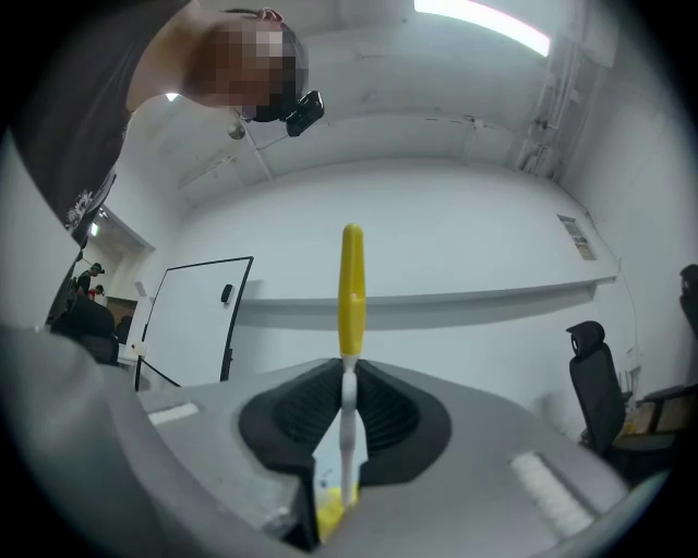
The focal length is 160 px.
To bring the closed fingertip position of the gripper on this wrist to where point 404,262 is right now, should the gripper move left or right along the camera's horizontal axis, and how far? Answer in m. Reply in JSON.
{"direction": "right", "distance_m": 0.341}

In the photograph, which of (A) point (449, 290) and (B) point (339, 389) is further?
(A) point (449, 290)

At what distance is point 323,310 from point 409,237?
2.550ft

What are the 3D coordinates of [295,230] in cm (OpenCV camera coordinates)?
(-46.0, -36.8, 128.4)

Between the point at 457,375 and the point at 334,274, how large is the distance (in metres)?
0.973

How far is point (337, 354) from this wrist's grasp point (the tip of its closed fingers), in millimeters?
938

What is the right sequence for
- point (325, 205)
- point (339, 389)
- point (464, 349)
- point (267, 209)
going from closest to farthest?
point (339, 389) < point (464, 349) < point (325, 205) < point (267, 209)

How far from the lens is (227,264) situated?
1.032m

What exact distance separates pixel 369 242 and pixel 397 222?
0.922 ft

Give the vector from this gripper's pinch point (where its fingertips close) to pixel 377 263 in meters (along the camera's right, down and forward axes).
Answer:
(0.177, -0.129, 0.918)

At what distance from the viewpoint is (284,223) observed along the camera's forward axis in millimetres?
1348

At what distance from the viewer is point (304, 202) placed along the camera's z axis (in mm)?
1452

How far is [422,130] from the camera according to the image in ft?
4.339

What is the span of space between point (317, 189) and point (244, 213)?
2.849ft

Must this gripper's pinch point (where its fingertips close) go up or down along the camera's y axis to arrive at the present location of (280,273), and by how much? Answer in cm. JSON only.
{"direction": "up", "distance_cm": 6.8}

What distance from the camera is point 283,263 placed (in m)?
1.137

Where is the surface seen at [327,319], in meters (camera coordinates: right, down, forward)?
(-0.153, 0.295, 1.051)

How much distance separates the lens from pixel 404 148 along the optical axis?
153.5 centimetres

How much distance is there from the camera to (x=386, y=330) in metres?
0.967

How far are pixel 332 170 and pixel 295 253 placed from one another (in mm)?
1171

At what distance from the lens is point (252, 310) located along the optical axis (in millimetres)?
1165

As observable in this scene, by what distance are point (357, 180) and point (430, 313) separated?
4.521 feet

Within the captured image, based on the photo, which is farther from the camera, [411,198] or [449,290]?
[411,198]

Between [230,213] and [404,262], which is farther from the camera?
[230,213]

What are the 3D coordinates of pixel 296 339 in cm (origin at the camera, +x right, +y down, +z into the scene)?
(-36.4, 42.7, 101.6)

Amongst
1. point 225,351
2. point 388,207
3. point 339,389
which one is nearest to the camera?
point 339,389

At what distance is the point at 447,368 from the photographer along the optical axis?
0.801 metres
